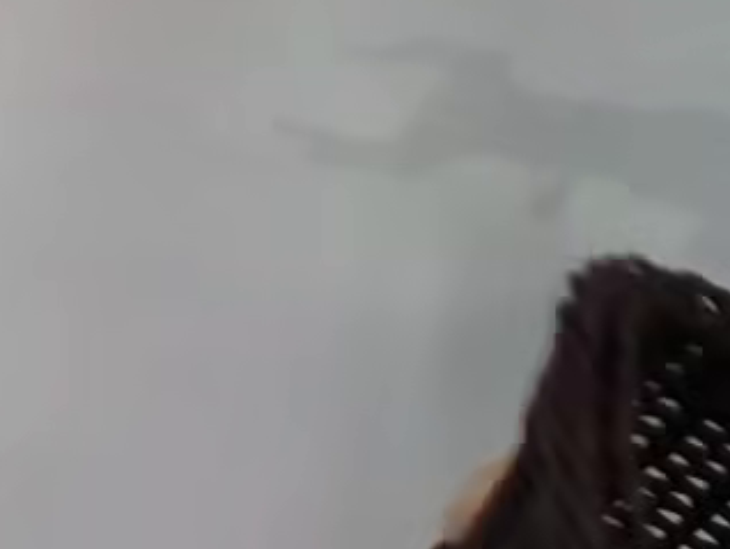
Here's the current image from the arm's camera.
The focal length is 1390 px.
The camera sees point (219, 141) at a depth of 80 centimetres.
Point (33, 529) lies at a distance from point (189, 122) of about 29 centimetres.
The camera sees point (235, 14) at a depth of 90 centimetres.
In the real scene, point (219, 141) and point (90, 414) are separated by 21 centimetres, point to point.
